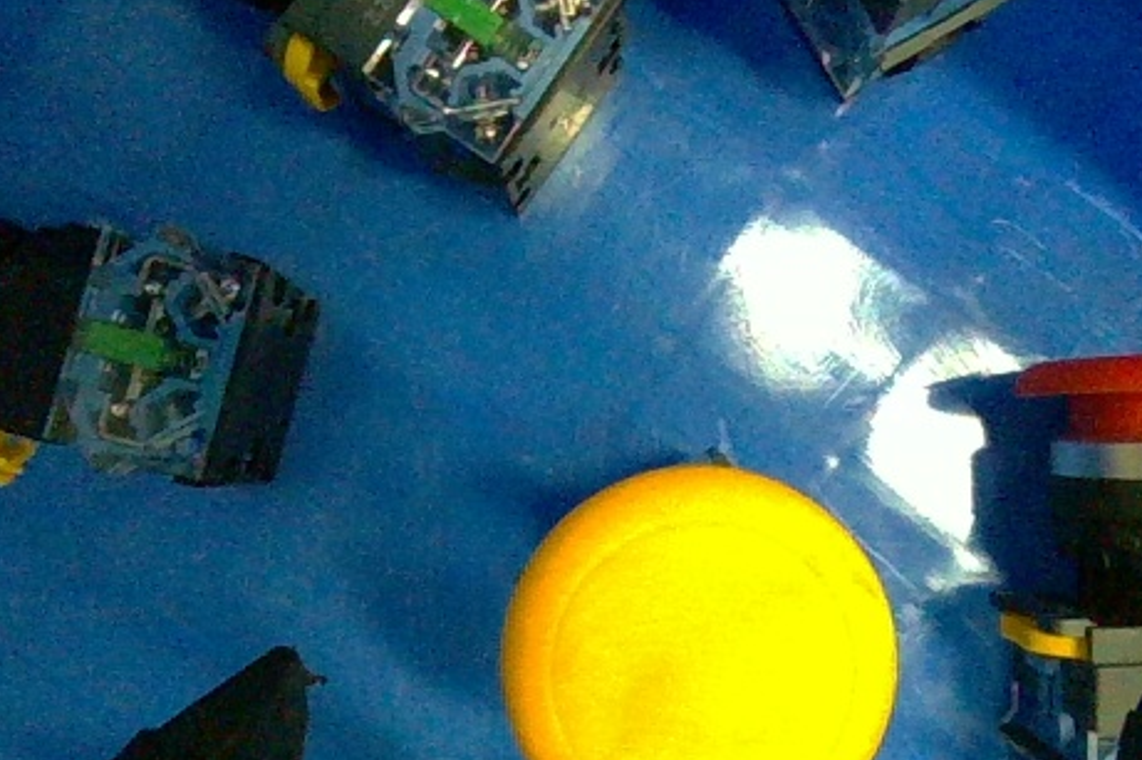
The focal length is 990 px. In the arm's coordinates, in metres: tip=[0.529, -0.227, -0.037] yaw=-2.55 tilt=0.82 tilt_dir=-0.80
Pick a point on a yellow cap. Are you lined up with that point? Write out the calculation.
Yellow cap: at (697, 657)
Going straight down, the gripper lands at: (707, 690)
Error right in the picture ≈ 0.000 m
Error up in the picture ≈ 0.002 m
Picture right, in the arm's axes = (cos(yaw), sin(yaw)) = (cos(-2.55), sin(-2.55)) = (-0.830, -0.558)
Picture up, in the arm's axes = (-sin(yaw), cos(yaw)) = (0.558, -0.830)
Move = error right · picture right + error up · picture up = 0.000 · (-0.830, -0.558) + 0.002 · (0.558, -0.830) = (0.001, -0.002) m
Goal = tip + move = (0.529, -0.227) + (0.001, -0.002) = (0.530, -0.229) m
Distance to move = √(0.001² + (-0.002)²) = 0.002 m
Lined up (within 0.02 m)? 0.002 < 0.02, so yes
